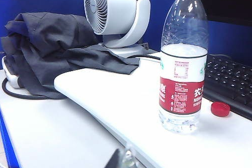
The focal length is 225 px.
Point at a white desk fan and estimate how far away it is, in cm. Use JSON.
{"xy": [113, 10], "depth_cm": 68.3}
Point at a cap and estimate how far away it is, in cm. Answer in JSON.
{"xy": [220, 109], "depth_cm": 39.6}
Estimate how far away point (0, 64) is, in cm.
73.9
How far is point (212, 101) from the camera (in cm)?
44.7
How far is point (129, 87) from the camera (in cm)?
49.9
